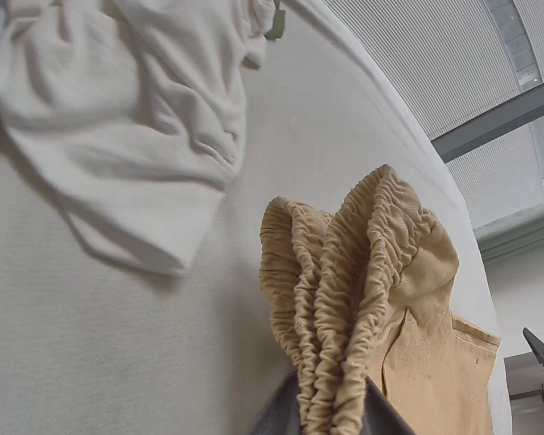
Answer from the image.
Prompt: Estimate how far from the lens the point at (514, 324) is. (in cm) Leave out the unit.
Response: 107.2

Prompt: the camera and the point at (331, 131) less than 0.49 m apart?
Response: yep

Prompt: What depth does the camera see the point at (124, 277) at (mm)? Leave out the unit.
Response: 84

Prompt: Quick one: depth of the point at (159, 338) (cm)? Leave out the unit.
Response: 8.2

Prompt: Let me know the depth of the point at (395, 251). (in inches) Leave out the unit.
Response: 2.8

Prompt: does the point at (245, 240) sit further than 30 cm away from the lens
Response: nope

